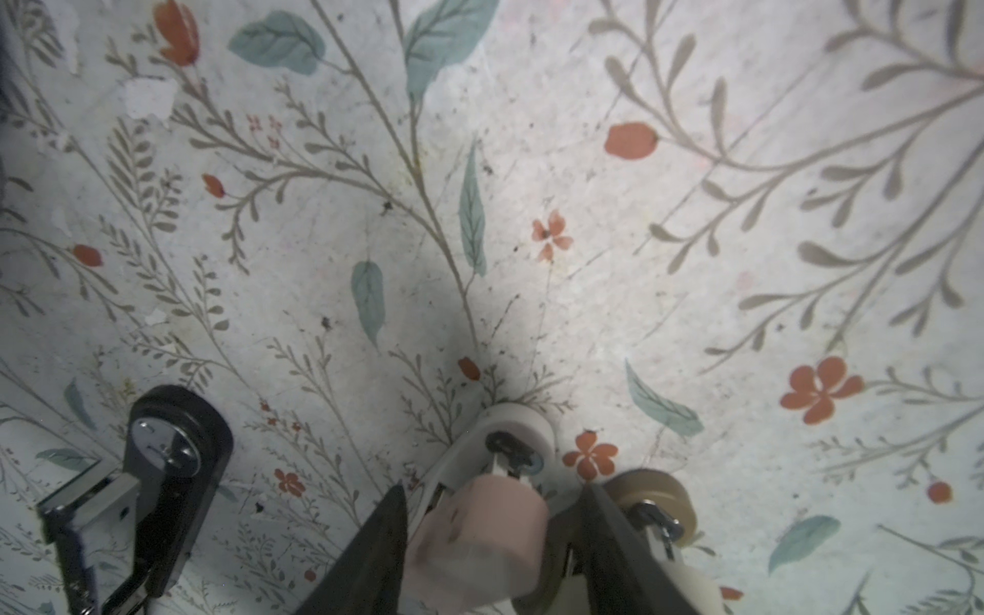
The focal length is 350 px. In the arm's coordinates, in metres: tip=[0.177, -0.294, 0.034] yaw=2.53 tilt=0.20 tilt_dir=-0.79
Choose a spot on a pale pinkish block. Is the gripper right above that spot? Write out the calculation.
Pale pinkish block: pixel (478, 532)
Spot straight below the gripper: (489, 507)
Gap right in the image ≈ 0.000 m
Gap up in the image ≈ 0.012 m (measured in the arm's xy plane; from this camera angle, the point appears below the landing spot)
Image right, in the arm's axes = (cos(yaw), sin(yaw)) = (cos(2.53), sin(2.53)) = (-0.819, 0.574)
Image up, in the arm's axes = (-sin(yaw), cos(yaw)) = (-0.574, -0.819)
Move = gap right · image right + gap up · image up = 0.000 · (-0.819, 0.574) + 0.012 · (-0.574, -0.819) = (-0.007, -0.010) m
New position = tip + move = (0.177, -0.294) + (-0.007, -0.010) = (0.170, -0.304) m
Length of the move = √((-0.007)² + (-0.010)²) = 0.012 m
Lined up (within 0.02 m)? 0.012 < 0.02, so yes
